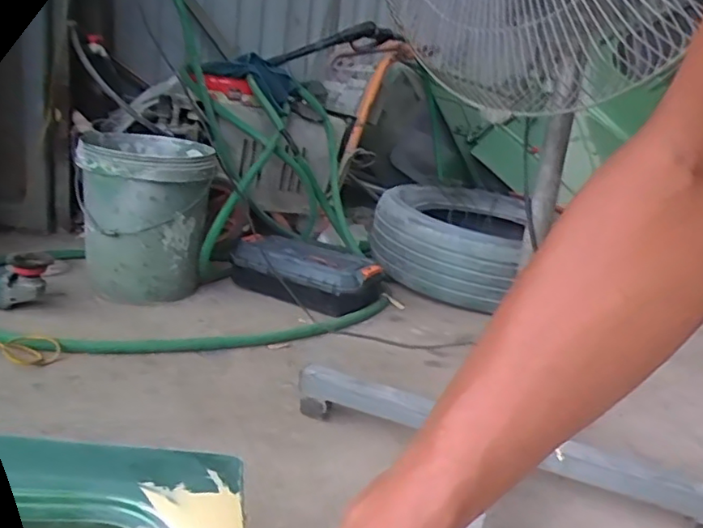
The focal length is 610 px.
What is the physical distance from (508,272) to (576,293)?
1323 millimetres

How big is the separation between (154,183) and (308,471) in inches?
28.06

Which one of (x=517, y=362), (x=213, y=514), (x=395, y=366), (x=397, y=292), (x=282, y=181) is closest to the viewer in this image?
(x=517, y=362)

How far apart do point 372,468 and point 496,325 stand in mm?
676

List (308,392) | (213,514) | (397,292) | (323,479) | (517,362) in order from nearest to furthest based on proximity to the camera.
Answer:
(517,362), (213,514), (323,479), (308,392), (397,292)

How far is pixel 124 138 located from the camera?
4.918ft

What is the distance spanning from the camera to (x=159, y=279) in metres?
1.363

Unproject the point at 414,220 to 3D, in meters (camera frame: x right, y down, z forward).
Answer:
(0.165, -0.114, 1.595)

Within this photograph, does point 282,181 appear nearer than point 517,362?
No

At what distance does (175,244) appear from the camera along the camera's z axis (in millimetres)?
1370

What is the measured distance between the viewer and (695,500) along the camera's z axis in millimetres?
819

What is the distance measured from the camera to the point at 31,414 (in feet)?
3.139

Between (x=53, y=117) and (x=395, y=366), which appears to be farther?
(x=53, y=117)

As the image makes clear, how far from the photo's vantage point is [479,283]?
1566 mm

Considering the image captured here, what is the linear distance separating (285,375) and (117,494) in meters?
0.669

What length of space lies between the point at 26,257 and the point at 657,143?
1271 mm

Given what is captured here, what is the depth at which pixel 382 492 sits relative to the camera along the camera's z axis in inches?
11.00

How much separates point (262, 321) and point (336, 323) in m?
0.170

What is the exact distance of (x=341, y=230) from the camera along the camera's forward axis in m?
1.957

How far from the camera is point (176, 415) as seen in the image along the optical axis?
995 millimetres

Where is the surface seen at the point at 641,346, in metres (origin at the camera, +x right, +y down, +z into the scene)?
(0.130, 0.037, 0.273)

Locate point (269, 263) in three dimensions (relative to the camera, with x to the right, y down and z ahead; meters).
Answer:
(-0.196, -0.001, 1.449)

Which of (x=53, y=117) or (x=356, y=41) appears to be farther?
(x=356, y=41)
